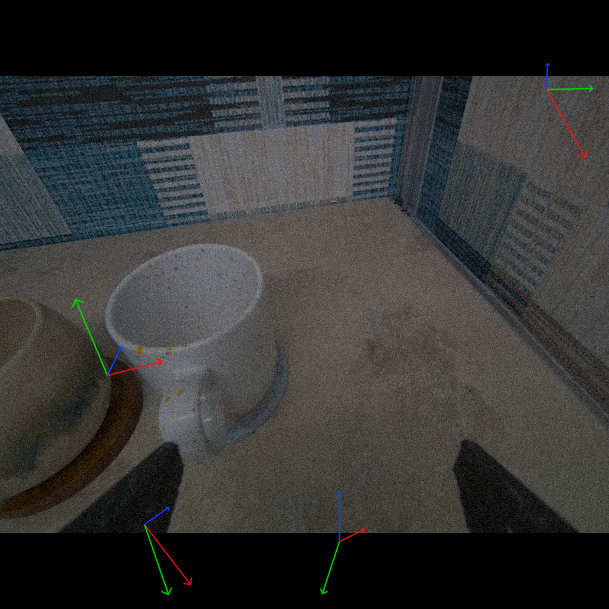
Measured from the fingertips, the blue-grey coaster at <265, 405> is 13.3 cm away.
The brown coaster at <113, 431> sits 18.7 cm from the gripper's fingertips.
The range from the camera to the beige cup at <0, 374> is 13.7 cm.
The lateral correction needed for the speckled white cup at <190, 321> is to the left.
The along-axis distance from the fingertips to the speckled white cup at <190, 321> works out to 13.9 cm.
